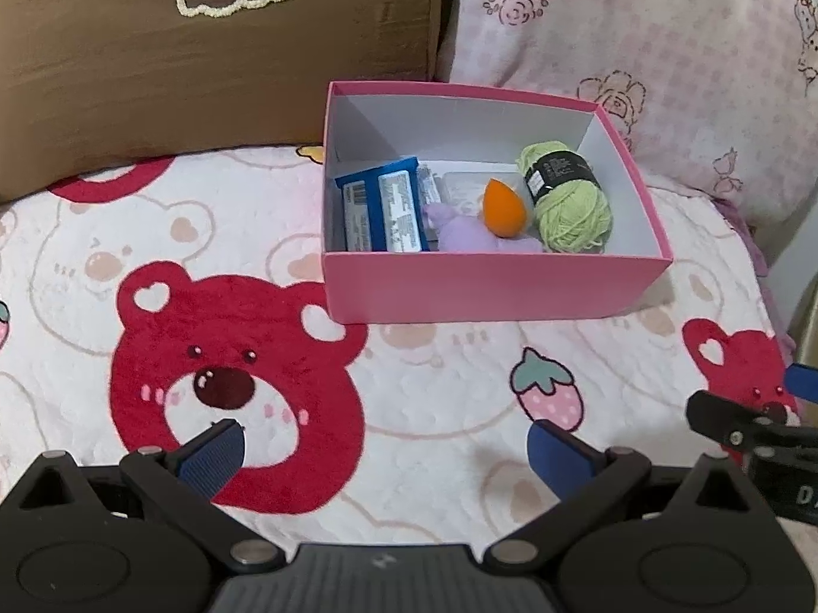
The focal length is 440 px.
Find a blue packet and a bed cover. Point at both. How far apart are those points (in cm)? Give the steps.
Blue packet: pixel (381, 199), depth ≈ 41.5 cm
Bed cover: pixel (81, 330), depth ≈ 36.8 cm
Difference in the image plane ≈ 32.4 cm
Depth difference = 41.5 - 36.8 = 4.7 cm
Straight-line distance = √(difference in the image plane² + depth difference²) = √(32.4² + 4.7²) = 32.7 cm
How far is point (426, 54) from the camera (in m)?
0.410
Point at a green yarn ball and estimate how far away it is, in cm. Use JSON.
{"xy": [572, 217], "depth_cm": 38.7}
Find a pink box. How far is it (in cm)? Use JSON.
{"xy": [460, 127], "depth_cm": 43.6}
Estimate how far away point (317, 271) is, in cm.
41.4
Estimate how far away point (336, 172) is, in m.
0.465
